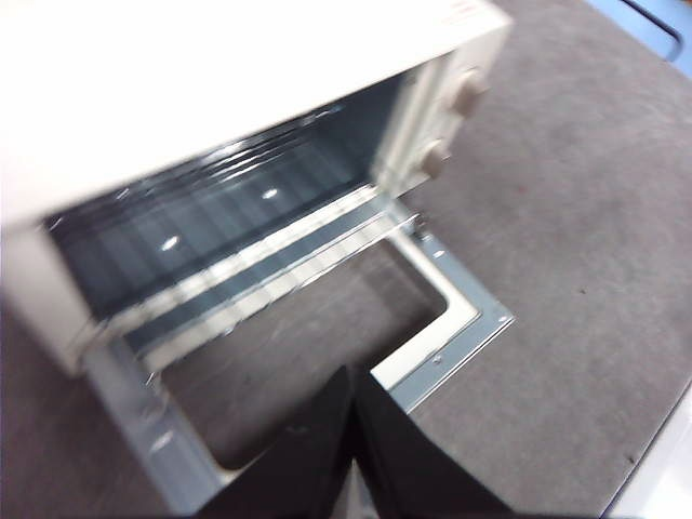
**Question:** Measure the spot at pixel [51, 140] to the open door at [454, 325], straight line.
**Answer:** 0.308 m.

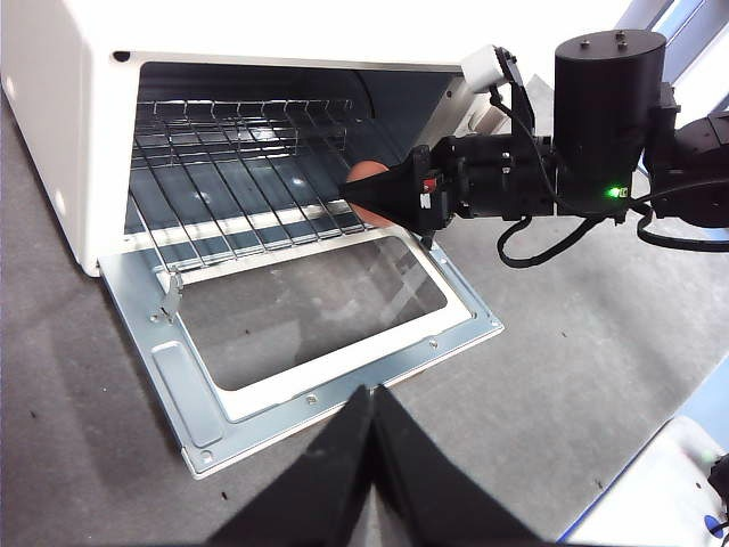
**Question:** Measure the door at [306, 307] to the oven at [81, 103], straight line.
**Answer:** 0.236 m.

